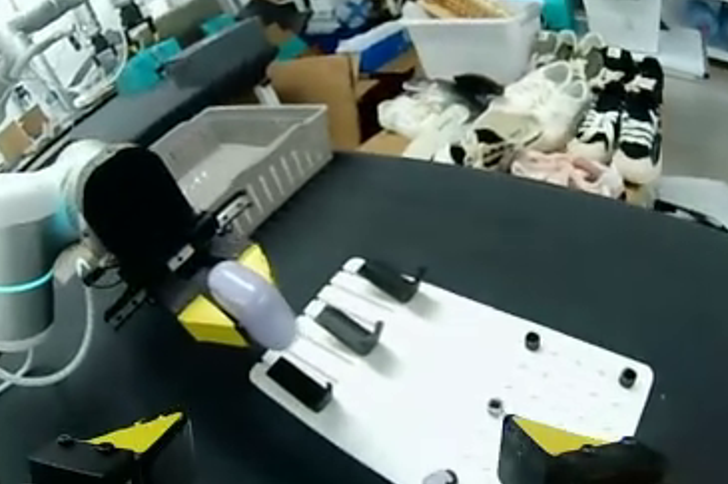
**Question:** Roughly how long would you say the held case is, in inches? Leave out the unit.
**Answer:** 2

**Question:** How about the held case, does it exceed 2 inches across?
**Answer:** no

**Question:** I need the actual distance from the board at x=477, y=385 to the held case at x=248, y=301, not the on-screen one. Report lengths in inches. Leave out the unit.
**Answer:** 7

